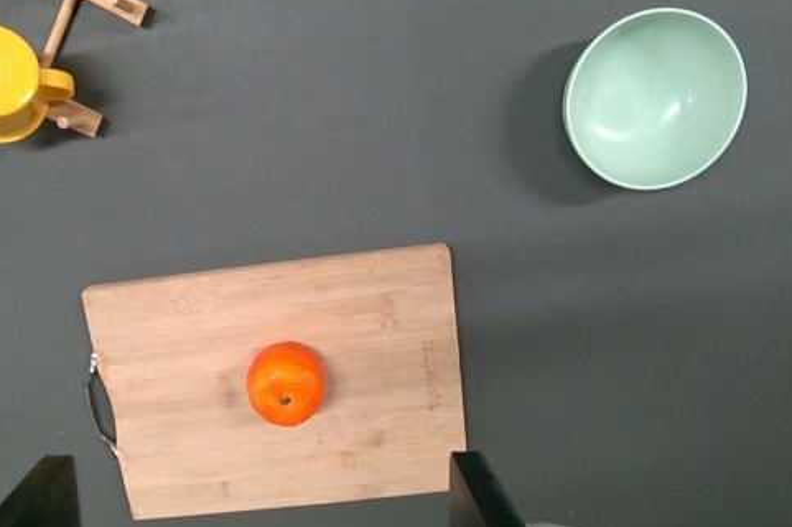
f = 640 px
[request] The cutting board at column 178, row 338 less wide than 10 centimeters? Write 1 for yes and 0 for no.
[reply] 0
[request] Give me the width of the orange at column 285, row 377, please. Give it in cm.
[reply] 6.5 centimeters
[request] How far away does the orange at column 285, row 377 sit from the point where this was shot (cm)?
[reply] 53.0 centimeters
